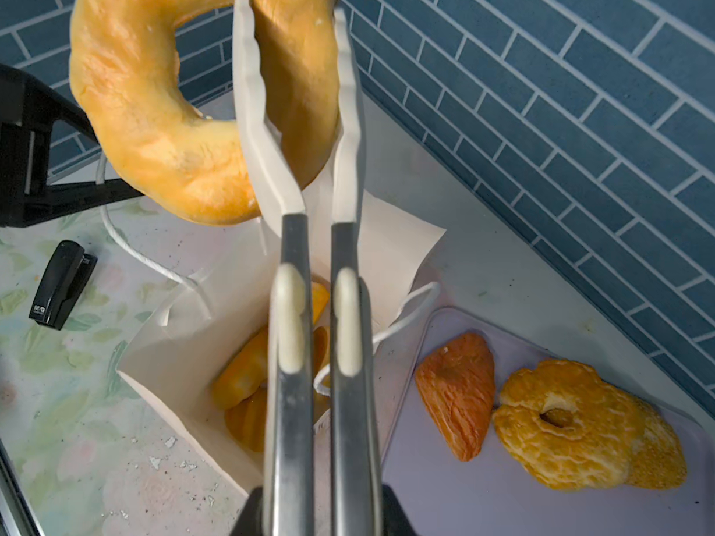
**To stop the black stapler from being pushed sideways into the brown triangle, which side of the black stapler should a stopper go on, left or right, as the camera sees it?
[A] right
[B] left**
[A] right

**Told to pick the object farther right in the photo, which should the robot choose: the black stapler or the brown triangle?
[A] the brown triangle
[B] the black stapler**
[A] the brown triangle

**Trimming the picture strip by strip from its top, does the black stapler survive longer than the brown triangle?
[A] yes
[B] no**
[B] no

